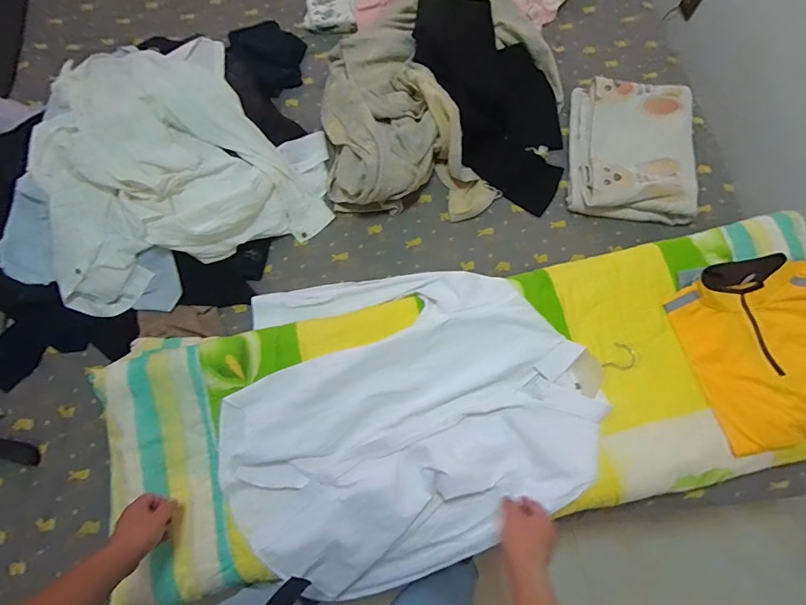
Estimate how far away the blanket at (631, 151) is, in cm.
105.1
